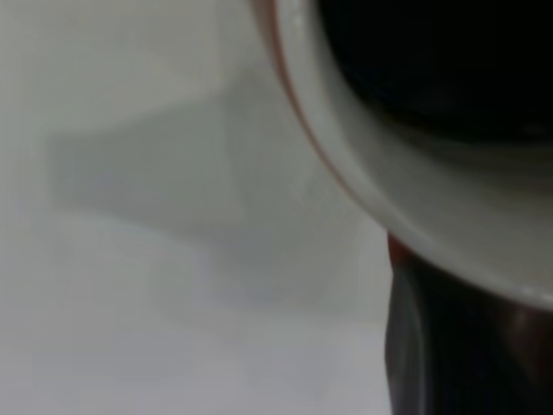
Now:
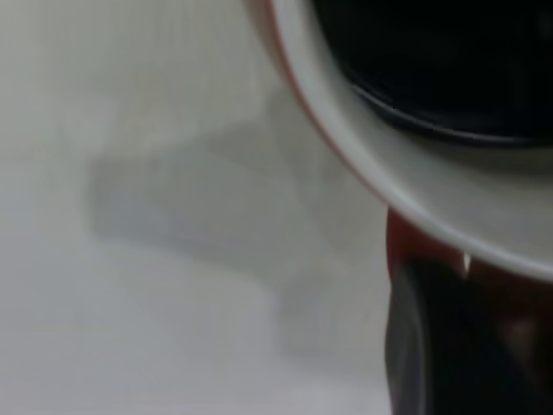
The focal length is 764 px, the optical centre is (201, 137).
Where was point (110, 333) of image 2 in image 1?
out of view
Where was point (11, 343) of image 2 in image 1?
out of view
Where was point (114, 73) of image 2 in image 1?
out of view
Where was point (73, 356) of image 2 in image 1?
out of view
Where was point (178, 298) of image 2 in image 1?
out of view
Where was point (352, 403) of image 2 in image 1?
out of view
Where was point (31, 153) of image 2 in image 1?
out of view
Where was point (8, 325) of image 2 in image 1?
out of view
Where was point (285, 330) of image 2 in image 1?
out of view
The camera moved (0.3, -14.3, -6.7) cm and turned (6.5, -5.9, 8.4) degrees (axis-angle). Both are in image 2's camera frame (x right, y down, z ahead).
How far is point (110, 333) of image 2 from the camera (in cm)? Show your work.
Same point in image 1: out of view, so can't triangulate
Estimated depth ≈ 23.2 cm
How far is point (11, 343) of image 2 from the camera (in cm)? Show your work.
Same point in image 1: out of view, so can't triangulate
Estimated depth ≈ 23.8 cm
